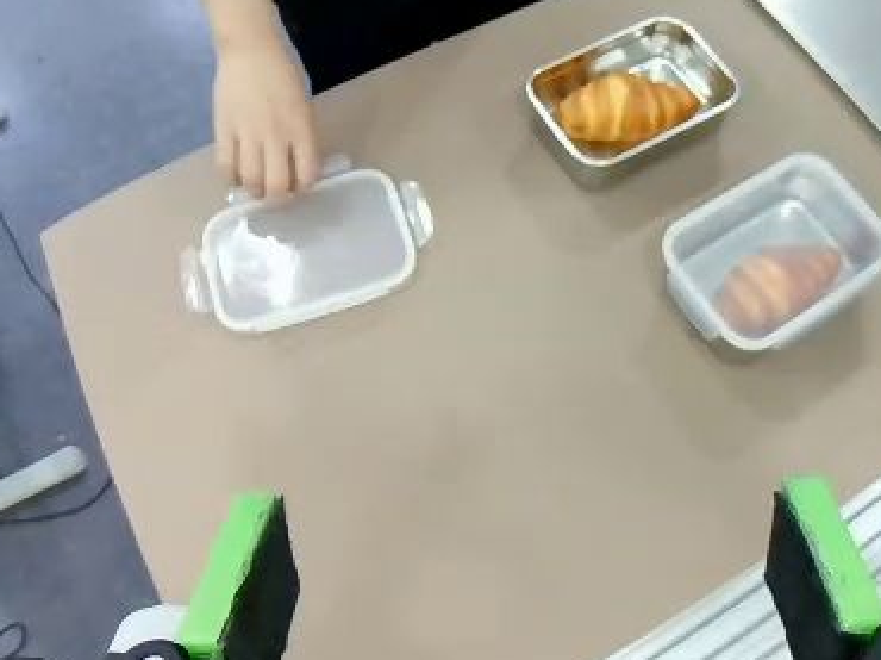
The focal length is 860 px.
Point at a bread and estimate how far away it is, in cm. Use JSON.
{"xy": [615, 110], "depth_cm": 79.2}
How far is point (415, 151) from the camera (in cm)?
82.1
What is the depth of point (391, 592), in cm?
63.2
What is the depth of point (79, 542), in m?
1.501
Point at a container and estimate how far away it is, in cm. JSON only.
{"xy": [663, 46], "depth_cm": 85.9}
